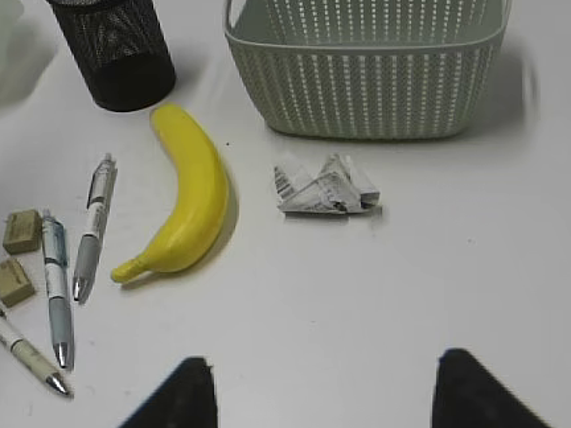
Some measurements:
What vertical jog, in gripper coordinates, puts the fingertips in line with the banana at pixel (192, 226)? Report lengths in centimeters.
8.4 down
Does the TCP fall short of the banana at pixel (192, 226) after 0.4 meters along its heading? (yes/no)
No
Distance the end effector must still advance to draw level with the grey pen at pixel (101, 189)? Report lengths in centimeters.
38.5
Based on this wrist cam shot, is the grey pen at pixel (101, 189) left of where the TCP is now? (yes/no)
Yes
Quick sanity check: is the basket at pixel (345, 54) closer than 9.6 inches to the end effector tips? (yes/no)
No
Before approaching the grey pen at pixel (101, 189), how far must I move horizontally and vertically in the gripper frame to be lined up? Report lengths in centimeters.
16.6 to the left, then 8.1 down
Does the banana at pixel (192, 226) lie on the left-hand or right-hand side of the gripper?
left
